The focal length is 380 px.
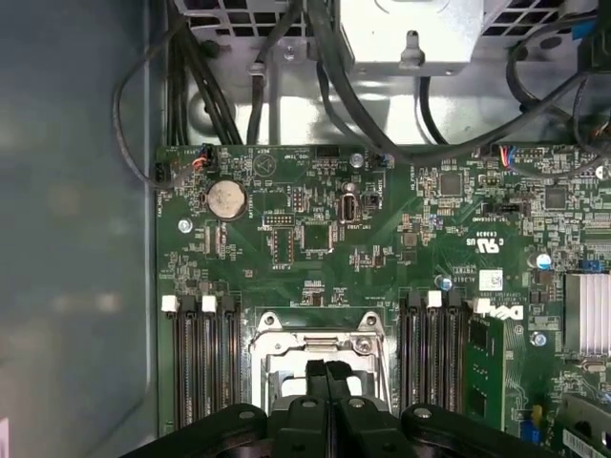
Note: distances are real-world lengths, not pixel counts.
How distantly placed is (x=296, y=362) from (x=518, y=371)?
0.406 feet

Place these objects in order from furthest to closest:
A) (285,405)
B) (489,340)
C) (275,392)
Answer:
(275,392)
(489,340)
(285,405)

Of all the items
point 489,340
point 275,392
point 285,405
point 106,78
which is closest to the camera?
point 285,405

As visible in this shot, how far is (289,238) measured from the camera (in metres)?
0.208

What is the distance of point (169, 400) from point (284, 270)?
0.315ft

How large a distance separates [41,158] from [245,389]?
0.150 meters

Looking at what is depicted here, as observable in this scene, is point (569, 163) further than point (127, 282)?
Yes

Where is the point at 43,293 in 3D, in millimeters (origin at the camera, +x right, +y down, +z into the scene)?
(-85, 20, 123)

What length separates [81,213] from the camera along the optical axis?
0.472 feet

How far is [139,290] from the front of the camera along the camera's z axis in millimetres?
195

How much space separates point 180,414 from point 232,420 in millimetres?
126

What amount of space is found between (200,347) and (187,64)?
0.527 ft

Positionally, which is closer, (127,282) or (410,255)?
(127,282)

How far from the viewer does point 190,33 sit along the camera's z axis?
0.677 feet

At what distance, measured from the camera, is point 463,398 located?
202 mm

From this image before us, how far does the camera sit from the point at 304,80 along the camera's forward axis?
221 mm

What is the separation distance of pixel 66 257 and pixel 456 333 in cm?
18.7

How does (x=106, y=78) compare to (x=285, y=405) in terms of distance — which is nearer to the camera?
(x=285, y=405)

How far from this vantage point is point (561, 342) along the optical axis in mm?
208

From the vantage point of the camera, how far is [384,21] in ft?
0.412

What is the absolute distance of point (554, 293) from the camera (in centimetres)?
20.7

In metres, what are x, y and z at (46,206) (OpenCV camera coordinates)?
(-0.085, -0.009, 0.124)

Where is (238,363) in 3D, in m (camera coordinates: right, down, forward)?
(-0.036, 0.071, 0.207)
